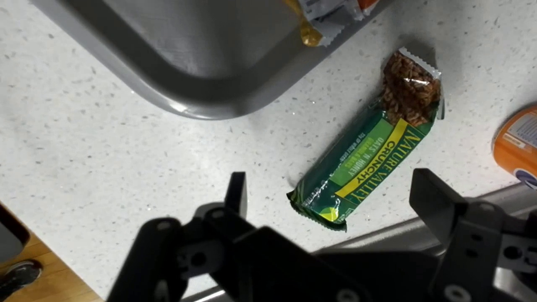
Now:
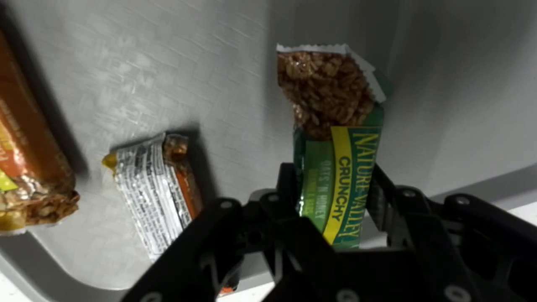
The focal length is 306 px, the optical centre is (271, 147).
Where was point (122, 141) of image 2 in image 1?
out of view
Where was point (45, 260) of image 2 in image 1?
[139, 45]
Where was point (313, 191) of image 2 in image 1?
moved
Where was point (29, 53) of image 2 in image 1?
out of view
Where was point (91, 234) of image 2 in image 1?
out of view
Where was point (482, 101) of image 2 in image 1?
out of view
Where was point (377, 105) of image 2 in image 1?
moved
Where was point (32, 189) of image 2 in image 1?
out of view
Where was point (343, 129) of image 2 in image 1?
moved
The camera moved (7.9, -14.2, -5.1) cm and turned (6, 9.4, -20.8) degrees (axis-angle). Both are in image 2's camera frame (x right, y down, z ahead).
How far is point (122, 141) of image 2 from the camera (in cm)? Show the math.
Match in image 1: out of view, so can't triangulate
Depth by eye ≈ 18.2 cm
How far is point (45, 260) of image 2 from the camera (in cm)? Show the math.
Match in image 1: (139, 45)
Lens distortion: small
Without the rotation = (139, 45) rotated by (-6, -9.4, 20.8) degrees = (125, 22)
Shift in y = 22 − 260 = -238 px
Pixels from centre = 22 − 147 = -125 px
Depth = (focal length × move down − pixels from centre × move ahead) ÷ shift = (306 × (-14.2) − (-125) × (-5.1)) ÷ (-238) = (-4345.2 − 637.5) ÷ (-238) = -4982.7 ÷ (-238) = 20.9 cm
